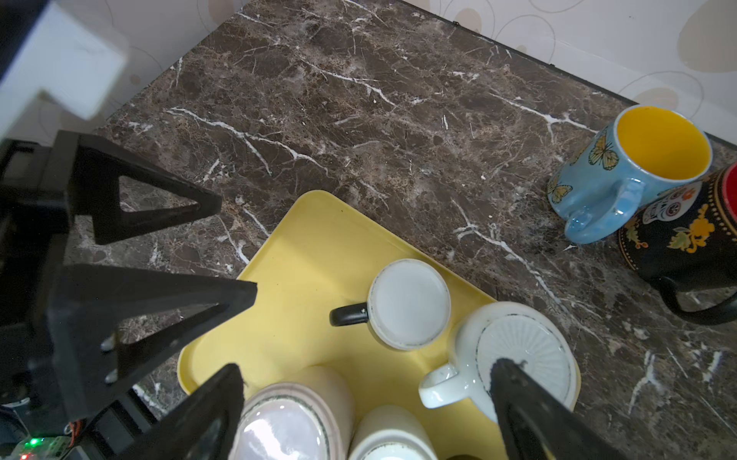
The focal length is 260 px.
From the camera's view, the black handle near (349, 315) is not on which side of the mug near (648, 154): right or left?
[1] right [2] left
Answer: 1
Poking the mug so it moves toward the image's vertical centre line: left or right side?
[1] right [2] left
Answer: 1
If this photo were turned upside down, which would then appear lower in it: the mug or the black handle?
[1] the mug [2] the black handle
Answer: 1
